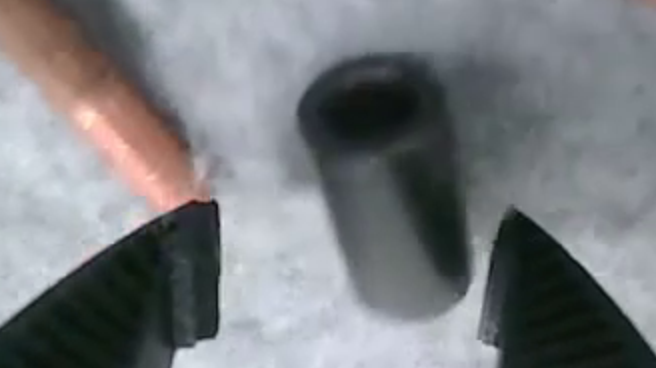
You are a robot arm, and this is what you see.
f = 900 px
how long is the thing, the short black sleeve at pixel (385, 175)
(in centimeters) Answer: 3.7
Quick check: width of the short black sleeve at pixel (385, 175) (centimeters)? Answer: 1.7
